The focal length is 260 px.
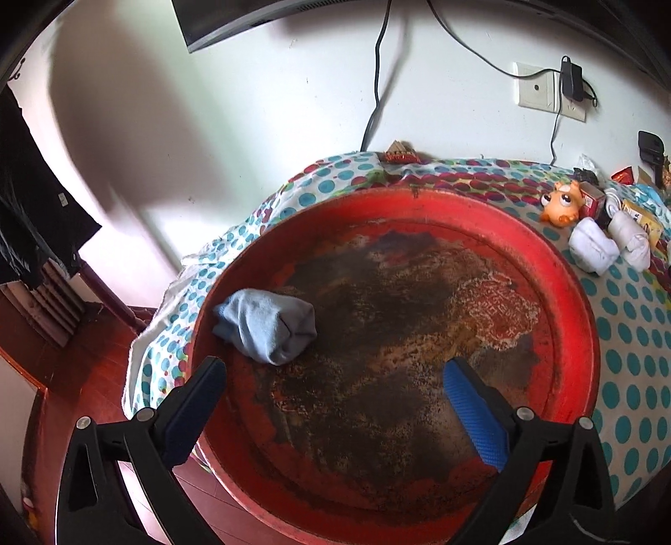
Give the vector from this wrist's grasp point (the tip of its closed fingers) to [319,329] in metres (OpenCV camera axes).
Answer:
(-0.012, 0.003, 0.085)

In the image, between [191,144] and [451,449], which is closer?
[451,449]

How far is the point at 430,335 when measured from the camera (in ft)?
0.617

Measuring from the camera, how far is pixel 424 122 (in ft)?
1.192

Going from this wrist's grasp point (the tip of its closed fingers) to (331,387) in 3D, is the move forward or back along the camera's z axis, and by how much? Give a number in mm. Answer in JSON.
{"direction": "forward", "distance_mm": 47}

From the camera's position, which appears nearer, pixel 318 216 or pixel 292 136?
pixel 318 216

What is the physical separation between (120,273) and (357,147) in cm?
120.2

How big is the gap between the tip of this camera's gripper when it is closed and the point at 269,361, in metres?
0.064

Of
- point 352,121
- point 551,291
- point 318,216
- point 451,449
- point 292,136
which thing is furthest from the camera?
point 292,136

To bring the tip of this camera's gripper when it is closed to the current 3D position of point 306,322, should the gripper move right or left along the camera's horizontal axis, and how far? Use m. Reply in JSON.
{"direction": "left", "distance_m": 0.021}

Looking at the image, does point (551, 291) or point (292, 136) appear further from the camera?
point (292, 136)

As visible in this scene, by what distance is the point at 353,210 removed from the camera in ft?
0.965

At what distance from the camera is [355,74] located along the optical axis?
321 millimetres

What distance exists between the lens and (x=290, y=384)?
0.185 m

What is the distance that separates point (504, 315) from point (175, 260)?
913 millimetres

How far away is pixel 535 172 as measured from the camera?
326 millimetres

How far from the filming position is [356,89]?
34.1 centimetres

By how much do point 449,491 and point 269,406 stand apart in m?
0.141

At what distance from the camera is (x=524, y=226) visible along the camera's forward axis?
19.2 centimetres

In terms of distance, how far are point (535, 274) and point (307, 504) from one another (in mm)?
264

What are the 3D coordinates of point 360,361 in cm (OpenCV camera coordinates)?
(2.0, 5.8, 18.7)

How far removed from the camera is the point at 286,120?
40.3 centimetres

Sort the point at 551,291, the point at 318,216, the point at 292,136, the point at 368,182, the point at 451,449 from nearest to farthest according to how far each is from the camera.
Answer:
the point at 451,449 < the point at 551,291 < the point at 318,216 < the point at 368,182 < the point at 292,136

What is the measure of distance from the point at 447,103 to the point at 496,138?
0.367ft

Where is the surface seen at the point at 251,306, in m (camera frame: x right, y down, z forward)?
(-0.062, 0.017, 0.188)

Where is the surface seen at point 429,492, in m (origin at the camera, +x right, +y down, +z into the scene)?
(0.058, 0.126, 0.111)

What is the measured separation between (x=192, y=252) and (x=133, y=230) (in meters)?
0.275
